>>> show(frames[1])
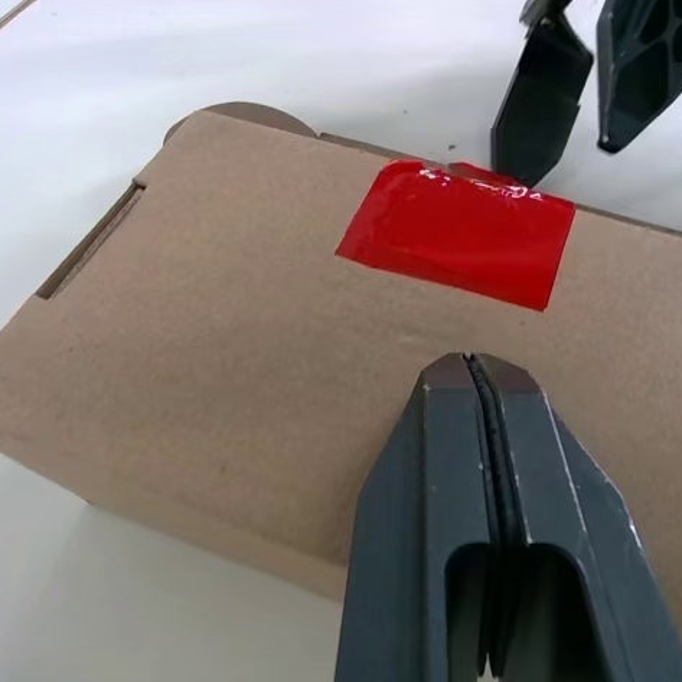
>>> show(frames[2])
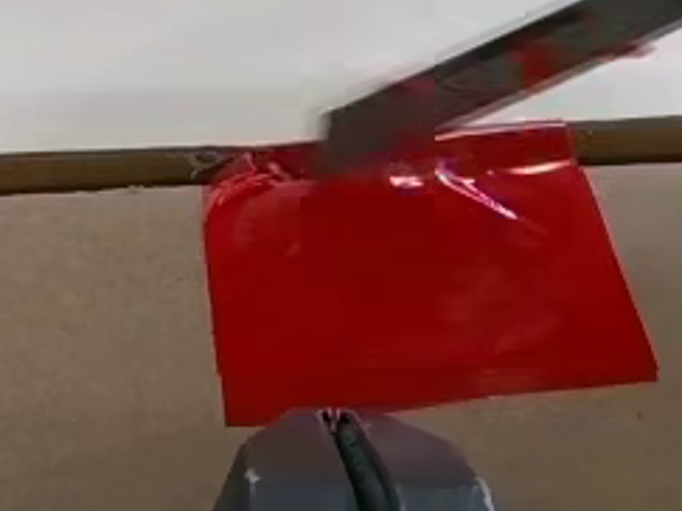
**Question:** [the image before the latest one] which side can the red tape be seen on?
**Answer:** Right.

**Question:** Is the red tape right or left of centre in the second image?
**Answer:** Right.

